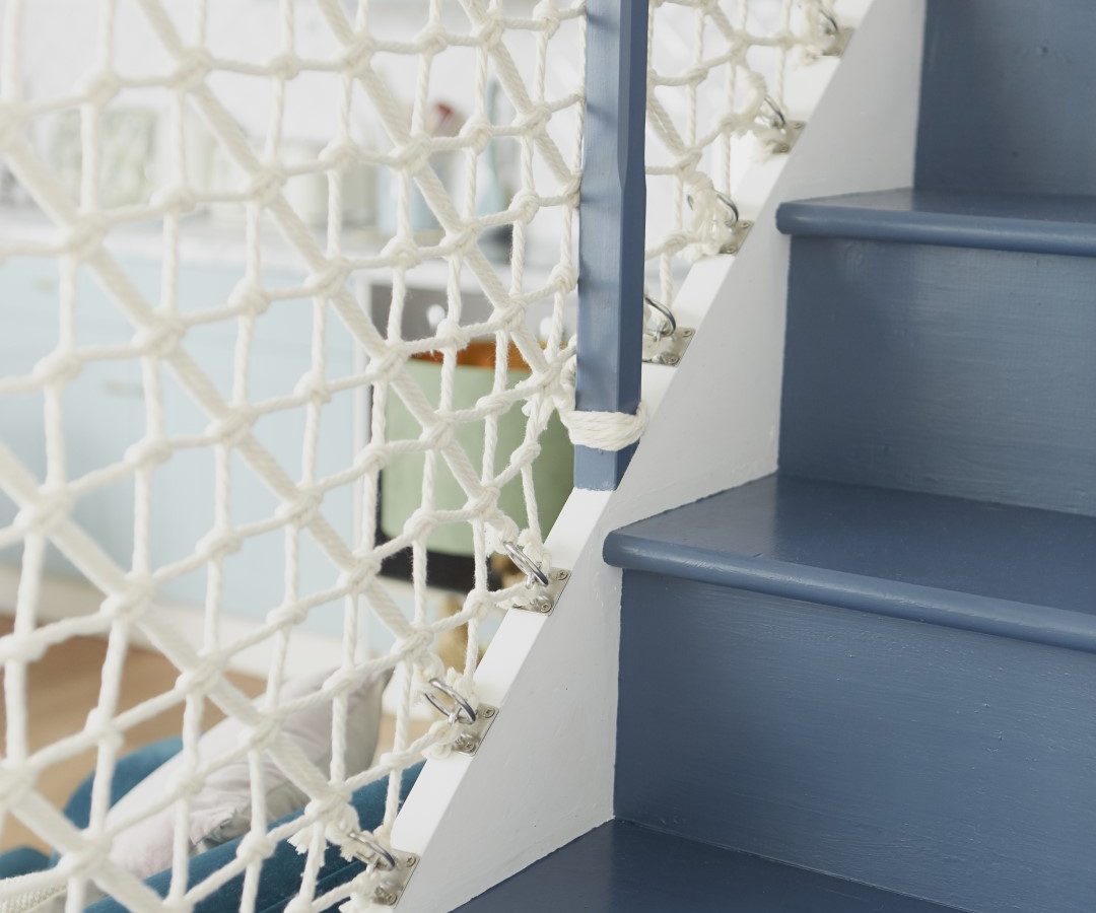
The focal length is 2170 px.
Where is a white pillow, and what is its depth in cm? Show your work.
Pixel: (235, 777)
Opposite edges: (111, 854), (389, 675)
Size in the image = √((389 - 111)² + (854 - 675)²) = 331 px
True size ≈ 42.0 cm
Distance = focal length · true size / size in the image = 2170 · 42.0 / 331 = 275.3 cm
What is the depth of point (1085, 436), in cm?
244.2
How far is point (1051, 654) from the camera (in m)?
2.146
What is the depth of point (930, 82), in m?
2.812
